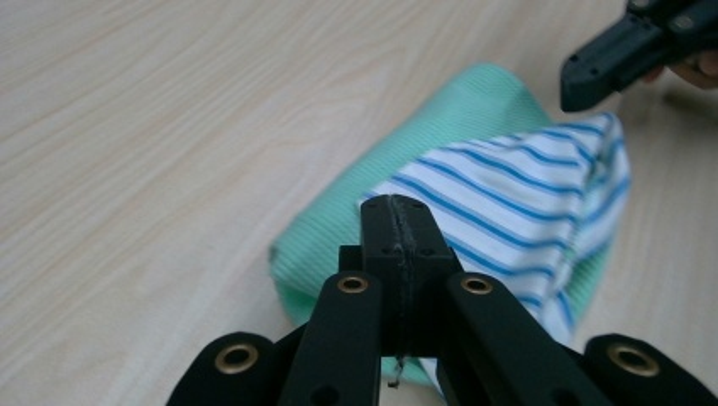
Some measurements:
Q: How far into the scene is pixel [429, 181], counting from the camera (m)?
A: ~0.162 m
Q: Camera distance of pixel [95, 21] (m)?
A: ~0.245 m
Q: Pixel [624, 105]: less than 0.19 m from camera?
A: nope
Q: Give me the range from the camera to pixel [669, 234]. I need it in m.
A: ~0.195 m
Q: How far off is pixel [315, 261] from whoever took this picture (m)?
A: ~0.118 m
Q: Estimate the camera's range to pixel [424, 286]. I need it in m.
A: ~0.076 m
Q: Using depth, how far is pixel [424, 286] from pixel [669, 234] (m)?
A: ~0.195 m
